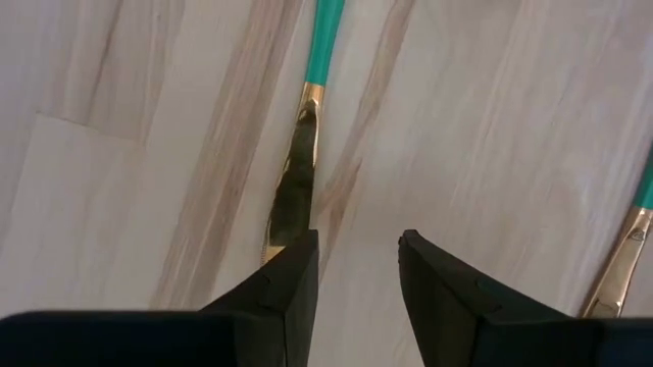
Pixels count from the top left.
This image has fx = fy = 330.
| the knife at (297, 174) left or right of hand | Left. |
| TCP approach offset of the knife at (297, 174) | 46 mm. |
